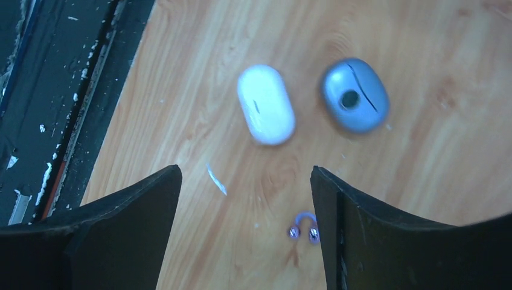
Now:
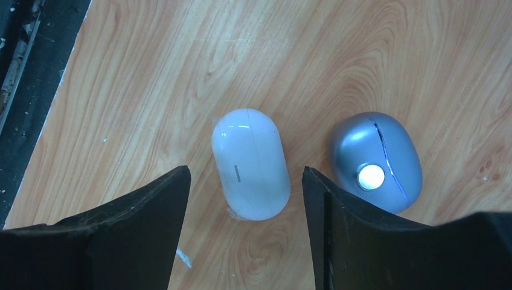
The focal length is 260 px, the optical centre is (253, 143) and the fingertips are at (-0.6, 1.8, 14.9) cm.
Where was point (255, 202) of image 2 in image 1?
[271, 128]
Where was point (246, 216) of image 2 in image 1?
[265, 141]
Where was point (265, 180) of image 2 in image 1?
[276, 112]
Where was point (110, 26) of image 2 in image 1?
[164, 24]
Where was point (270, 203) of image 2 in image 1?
[282, 129]
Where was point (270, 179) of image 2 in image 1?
[279, 111]
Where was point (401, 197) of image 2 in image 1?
[376, 115]
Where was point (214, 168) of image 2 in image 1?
[239, 111]
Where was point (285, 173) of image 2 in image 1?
[290, 107]
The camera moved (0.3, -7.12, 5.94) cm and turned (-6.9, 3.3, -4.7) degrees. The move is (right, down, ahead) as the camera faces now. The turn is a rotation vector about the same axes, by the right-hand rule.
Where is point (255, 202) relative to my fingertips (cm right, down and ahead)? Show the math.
Same point in image 1: (271, 128)
Lens distortion: small
Corrected for the turn = (271, 128) rotated by (6.9, -3.3, 4.7) degrees = (259, 97)
Parallax in y = 97 - 202 = -105 px
Pixels from centre = 97 - 143 = -46 px
Depth = (focal length · move down - pixels from centre · move ahead) / parallax = (260 · (-7.12) - (-46) · 5.94) / (-105) = (-1851.2 - (-273.24)) / (-105) = -1577.96 / (-105) = 15.0 cm
Right of the camera = (x - centre x) · depth / focal length = (255 - 253) · 15.0 / 260 = 0.1 cm
Down from the camera = (y - centre y) · depth / focal length = (202 - 143) · 15.0 / 260 = 3.4 cm
From the fingertips = (right, down, depth) - fingertips = (0.1, 3.4, 15.0) - (-0.6, 1.8, 14.9) = (0.7, 1.6, 0.1) cm
Between the fingers? maybe
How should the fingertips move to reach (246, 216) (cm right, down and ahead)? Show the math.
Same point in image 1: (265, 141)
Lens distortion: small
Corrected for the turn = (265, 141) rotated by (6.9, -3.3, 4.7) degrees = (251, 110)
Parallax in y = 110 - 216 = -106 px
Pixels from centre = 110 - 143 = -33 px
Depth = (focal length · move down - pixels from centre · move ahead) / parallax = (260 · (-7.12) - (-33) · 5.94) / (-106) = (-1851.2 - (-196.02)) / (-106) = -1655.18 / (-106) = 15.6 cm
Right of the camera = (x - centre x) · depth / focal length = (246 - 253) · 15.6 / 260 = -0.4 cm
Down from the camera = (y - centre y) · depth / focal length = (216 - 143) · 15.6 / 260 = 4.4 cm
From the fingertips = (right, down, depth) - fingertips = (-0.4, 4.4, 15.6) - (-0.6, 1.8, 14.9) = (0.2, 2.6, 0.7) cm
Between the fingers? no
